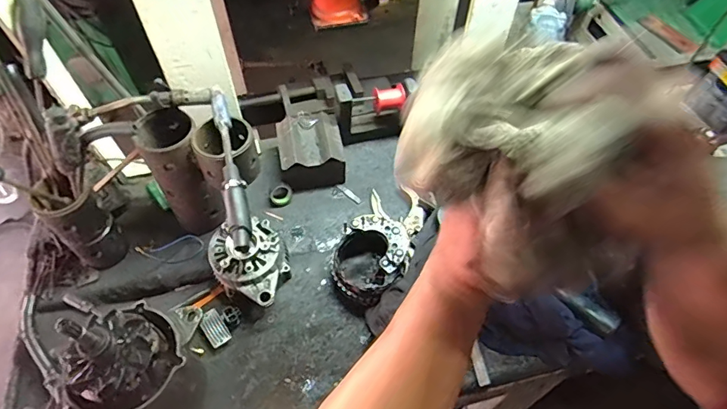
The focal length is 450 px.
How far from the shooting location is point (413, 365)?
0.320m

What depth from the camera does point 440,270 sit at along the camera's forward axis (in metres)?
0.323

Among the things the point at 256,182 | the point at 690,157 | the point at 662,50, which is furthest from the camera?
the point at 662,50

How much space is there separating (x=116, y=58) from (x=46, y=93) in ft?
4.832

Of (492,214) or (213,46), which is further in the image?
(213,46)

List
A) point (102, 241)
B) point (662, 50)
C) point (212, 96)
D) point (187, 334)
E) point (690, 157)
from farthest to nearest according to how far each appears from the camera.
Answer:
1. point (662, 50)
2. point (102, 241)
3. point (212, 96)
4. point (187, 334)
5. point (690, 157)

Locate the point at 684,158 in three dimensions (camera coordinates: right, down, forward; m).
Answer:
(0.175, -0.025, 0.242)

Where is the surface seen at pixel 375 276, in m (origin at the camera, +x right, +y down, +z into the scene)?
(0.018, 0.113, 0.692)

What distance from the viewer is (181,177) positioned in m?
0.704

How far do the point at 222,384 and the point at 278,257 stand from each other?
213mm

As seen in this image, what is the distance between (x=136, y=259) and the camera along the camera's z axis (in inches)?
31.15

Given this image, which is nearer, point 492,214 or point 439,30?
point 492,214

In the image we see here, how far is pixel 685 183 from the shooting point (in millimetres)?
248

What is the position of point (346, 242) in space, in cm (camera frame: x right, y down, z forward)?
(-2.9, 6.4, 75.5)

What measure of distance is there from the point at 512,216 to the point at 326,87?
101.4 centimetres

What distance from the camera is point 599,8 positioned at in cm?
142.1

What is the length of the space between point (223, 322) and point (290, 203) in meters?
0.258

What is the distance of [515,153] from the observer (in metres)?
0.240

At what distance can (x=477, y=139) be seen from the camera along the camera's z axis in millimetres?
246

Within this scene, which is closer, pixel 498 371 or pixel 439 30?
pixel 498 371

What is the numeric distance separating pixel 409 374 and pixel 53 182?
0.623 m

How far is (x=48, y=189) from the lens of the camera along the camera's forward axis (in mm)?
674

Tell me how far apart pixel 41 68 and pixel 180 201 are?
264mm
